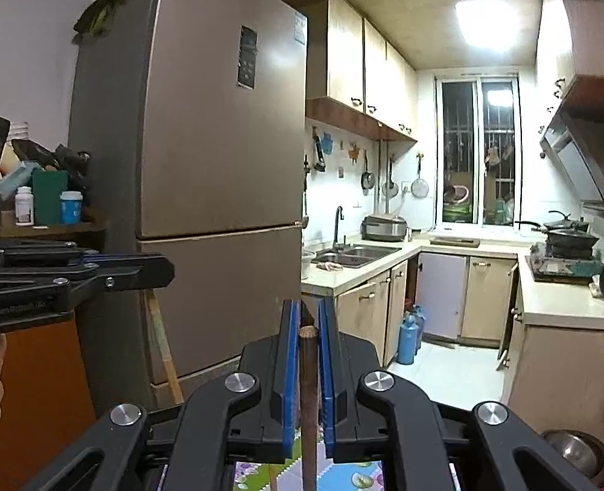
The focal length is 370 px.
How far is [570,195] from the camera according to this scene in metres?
2.363

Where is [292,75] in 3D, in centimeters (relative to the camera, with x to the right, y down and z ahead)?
(-3.0, -51.1, 103.9)

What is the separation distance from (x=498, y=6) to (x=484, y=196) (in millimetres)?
1736

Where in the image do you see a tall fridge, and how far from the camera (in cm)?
(211, 174), 85.3 cm

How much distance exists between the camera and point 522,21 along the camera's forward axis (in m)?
1.722

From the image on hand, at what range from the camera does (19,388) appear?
69.0 centimetres

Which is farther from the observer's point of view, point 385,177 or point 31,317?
point 385,177

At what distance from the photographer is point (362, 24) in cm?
194.8

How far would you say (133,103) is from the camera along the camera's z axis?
0.728m

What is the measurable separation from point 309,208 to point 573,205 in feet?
6.831

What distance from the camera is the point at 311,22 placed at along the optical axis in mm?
1664

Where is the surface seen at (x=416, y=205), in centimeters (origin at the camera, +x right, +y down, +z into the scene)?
(100.9, -34.5, 315.7)

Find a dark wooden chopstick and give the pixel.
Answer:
(308, 415)

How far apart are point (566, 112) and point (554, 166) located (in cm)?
126.7

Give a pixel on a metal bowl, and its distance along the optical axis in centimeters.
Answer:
(575, 452), 95.6 centimeters

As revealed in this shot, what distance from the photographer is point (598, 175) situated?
1373mm

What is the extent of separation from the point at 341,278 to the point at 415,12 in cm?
166.3

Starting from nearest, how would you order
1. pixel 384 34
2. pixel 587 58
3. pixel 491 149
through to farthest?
pixel 587 58, pixel 384 34, pixel 491 149

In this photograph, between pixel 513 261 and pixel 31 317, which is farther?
pixel 513 261

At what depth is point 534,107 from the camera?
8.286ft
